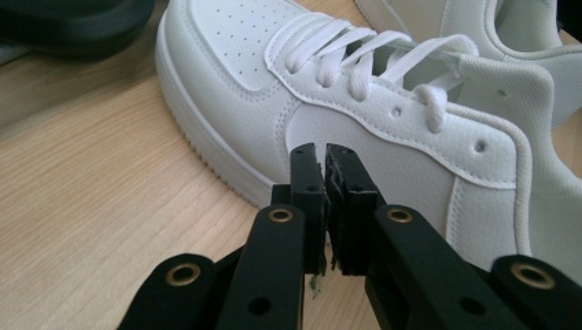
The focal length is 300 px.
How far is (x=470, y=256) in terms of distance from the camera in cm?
11.7

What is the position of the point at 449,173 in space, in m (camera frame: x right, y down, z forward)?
(0.060, 0.003, 0.112)

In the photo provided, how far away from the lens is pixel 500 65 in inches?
4.88

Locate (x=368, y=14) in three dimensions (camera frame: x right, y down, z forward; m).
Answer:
(0.076, -0.147, 0.290)

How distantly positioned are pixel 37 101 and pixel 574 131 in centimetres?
45.6

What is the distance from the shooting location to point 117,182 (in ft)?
0.508

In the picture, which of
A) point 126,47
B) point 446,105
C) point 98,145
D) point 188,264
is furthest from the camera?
point 126,47

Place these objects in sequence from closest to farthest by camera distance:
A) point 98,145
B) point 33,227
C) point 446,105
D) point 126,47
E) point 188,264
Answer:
point 188,264 → point 446,105 → point 33,227 → point 98,145 → point 126,47

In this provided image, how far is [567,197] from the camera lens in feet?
0.493

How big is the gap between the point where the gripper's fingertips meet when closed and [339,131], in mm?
27

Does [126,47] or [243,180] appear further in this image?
[126,47]

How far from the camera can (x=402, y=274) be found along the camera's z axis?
0.195 ft

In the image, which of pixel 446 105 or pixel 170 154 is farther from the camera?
pixel 170 154

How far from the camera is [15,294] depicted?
12.4 centimetres

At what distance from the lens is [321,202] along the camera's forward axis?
0.079 meters

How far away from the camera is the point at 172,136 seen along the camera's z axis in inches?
6.90

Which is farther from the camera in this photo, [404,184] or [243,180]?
[243,180]

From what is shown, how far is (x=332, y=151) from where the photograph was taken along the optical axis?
100mm

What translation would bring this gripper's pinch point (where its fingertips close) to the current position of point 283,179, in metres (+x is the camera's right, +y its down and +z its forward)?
(-0.014, 0.005, 0.035)

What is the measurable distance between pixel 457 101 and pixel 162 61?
155 millimetres

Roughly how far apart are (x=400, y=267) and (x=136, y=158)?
150mm

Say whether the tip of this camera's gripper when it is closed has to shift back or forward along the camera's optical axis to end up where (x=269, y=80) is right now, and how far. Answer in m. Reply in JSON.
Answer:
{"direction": "forward", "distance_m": 0.027}

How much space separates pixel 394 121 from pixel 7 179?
0.589ft

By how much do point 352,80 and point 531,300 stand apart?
95 millimetres

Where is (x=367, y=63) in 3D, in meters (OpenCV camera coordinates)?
(0.033, -0.043, 0.128)

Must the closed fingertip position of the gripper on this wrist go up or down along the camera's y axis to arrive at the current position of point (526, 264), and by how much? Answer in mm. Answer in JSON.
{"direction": "down", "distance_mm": 18}

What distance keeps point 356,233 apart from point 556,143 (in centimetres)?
31.9
